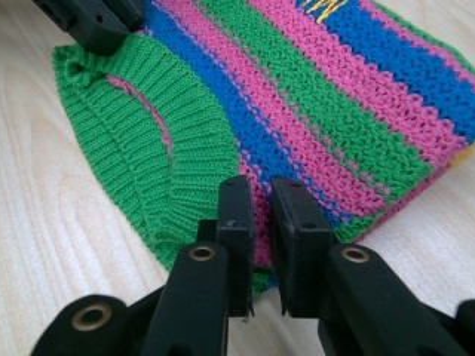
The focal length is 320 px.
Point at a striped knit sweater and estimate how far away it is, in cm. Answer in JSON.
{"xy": [306, 92], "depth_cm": 10.5}
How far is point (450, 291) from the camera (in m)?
0.104
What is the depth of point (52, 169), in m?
0.140
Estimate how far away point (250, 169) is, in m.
0.100
